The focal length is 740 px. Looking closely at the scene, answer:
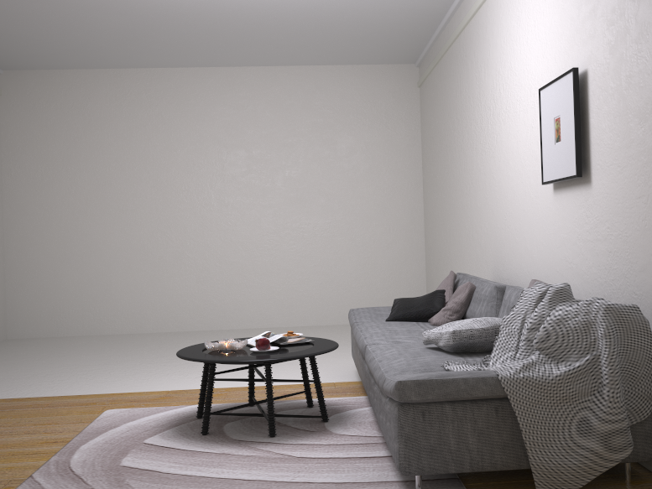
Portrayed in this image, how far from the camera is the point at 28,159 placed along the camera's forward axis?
9.08 m

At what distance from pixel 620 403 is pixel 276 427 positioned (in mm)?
2018

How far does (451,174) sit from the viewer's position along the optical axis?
7.44 meters

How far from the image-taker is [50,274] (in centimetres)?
910

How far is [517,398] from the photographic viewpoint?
9.63 ft

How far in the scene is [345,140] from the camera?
30.1 ft

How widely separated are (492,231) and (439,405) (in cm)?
308

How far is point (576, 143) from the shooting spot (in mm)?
3814

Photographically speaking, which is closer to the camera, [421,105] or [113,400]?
[113,400]

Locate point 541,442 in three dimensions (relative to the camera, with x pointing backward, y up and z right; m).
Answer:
(-2.92, -0.79, 0.86)

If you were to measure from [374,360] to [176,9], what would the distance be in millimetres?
4318

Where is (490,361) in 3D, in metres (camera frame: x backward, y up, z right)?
(-3.42, -0.54, 0.76)

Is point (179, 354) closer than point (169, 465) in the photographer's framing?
No

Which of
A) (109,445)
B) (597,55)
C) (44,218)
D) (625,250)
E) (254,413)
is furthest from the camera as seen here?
(44,218)

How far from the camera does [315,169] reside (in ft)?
30.1

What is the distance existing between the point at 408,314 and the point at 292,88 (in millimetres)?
4724

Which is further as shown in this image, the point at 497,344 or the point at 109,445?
the point at 109,445

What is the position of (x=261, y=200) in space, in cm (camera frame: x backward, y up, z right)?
(-917, 54, -79)

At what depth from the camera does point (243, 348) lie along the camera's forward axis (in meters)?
4.44

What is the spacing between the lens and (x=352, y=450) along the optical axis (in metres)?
3.70

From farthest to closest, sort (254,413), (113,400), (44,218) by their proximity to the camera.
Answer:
(44,218) > (113,400) > (254,413)

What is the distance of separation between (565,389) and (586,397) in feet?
0.32

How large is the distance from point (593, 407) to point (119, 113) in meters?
7.49
